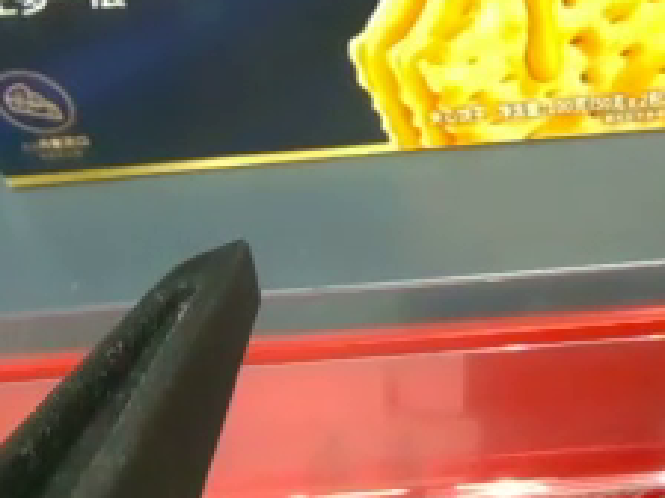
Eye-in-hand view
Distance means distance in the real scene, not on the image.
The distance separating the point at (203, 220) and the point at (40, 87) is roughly 4.3 centimetres.
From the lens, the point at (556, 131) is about 22.2 centimetres away.
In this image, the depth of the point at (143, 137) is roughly 23.7 centimetres.
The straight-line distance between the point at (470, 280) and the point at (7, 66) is 10.7 centimetres.
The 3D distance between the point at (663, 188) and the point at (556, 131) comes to 2.9 centimetres.
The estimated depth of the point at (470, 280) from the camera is 20.0 centimetres.
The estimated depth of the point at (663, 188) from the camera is 20.7 centimetres.
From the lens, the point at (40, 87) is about 23.0 centimetres away.
